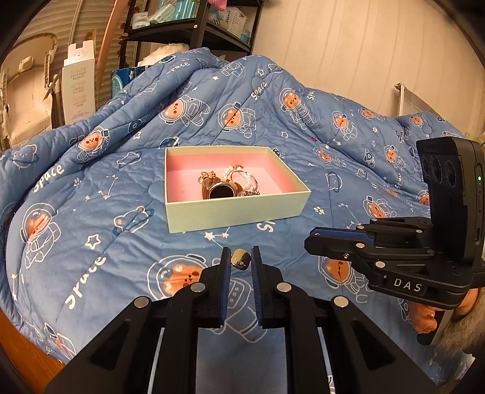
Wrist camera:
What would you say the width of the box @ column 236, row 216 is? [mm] Looks like 216 millimeters.
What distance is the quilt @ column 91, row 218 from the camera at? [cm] The camera is 19.0 centimeters from the quilt @ column 91, row 218.
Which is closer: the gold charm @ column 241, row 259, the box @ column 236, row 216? Closer: the gold charm
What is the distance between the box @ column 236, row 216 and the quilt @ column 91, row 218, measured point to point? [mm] approx 203 millimeters
